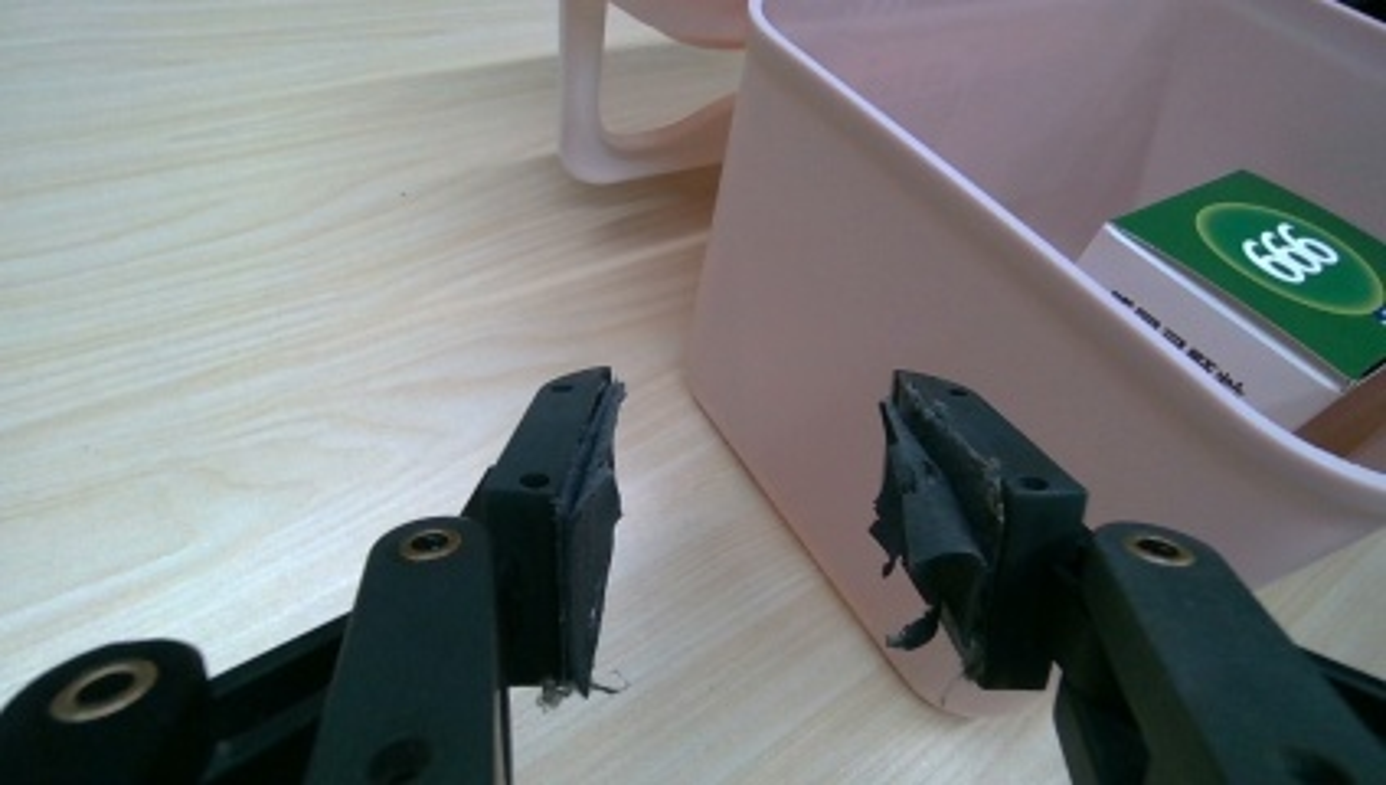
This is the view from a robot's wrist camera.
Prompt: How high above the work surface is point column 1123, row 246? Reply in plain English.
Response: Relative to the work surface, the height of point column 1123, row 246 is 7.5 centimeters.

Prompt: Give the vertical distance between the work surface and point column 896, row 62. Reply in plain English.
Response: Measured up from the work surface, point column 896, row 62 is at 10.3 centimeters.

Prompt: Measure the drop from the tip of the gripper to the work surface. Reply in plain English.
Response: The fingertips are 10.0 centimeters off the work surface.

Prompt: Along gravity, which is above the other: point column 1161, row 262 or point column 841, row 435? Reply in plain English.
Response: The one that's higher is point column 1161, row 262.

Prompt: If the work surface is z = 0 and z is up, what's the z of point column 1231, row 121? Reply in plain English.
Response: Measured up from the work surface, point column 1231, row 121 is at 8.7 centimeters.

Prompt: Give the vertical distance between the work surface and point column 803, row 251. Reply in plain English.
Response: Measured up from the work surface, point column 803, row 251 is at 8.8 centimeters.

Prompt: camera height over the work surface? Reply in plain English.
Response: The camera is 18.9 centimeters above the work surface.

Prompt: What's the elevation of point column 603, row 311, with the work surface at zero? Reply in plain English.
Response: Relative to the work surface, the height of point column 603, row 311 is 0.0 centimeters.

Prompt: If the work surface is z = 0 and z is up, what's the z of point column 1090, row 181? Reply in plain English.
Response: Point column 1090, row 181 is 4.6 centimeters above the work surface.

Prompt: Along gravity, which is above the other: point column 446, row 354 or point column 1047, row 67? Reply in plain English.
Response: The one that's higher is point column 1047, row 67.

